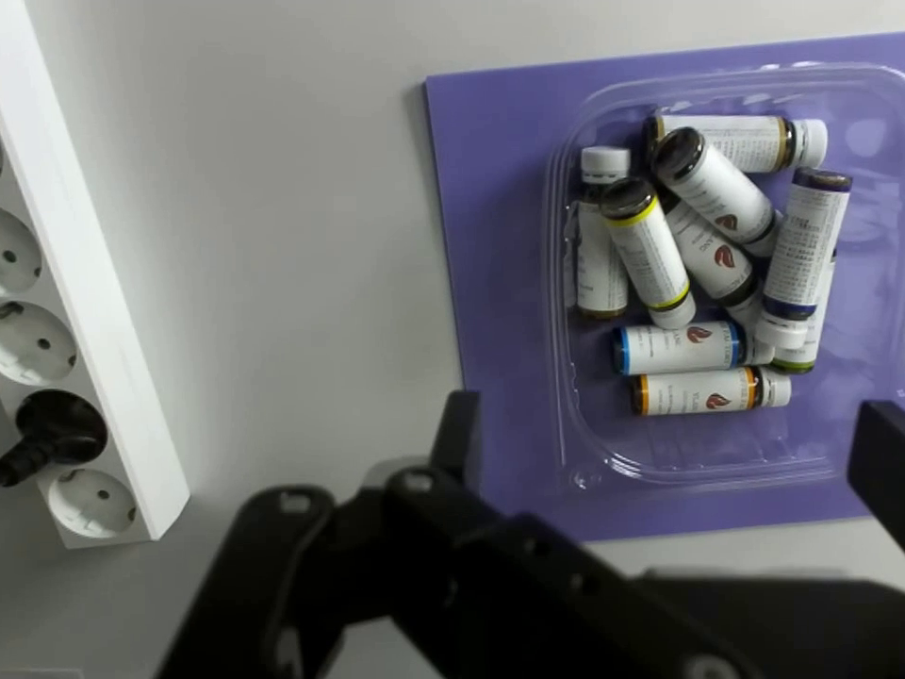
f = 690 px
Q1. The yellow-banded bottle at <650, 255> stays where it is. Does the orange-banded bottle at <700, 392> need to move up or down in the image to get there?
A1. Up.

Q2. With respect to the yellow-banded bottle at <650, 255>, does the bowl at <556, 358> appear down or up in the frame?
A2. Down.

Q3. Can you confirm whether the blue-banded bottle at <679, 347> is wider than 5 cm?
A3. Nope.

Q4. Moving the bowl at <556, 358> horizontally to reach the orange-banded bottle at <700, 392>: right or left?
A4. Right.

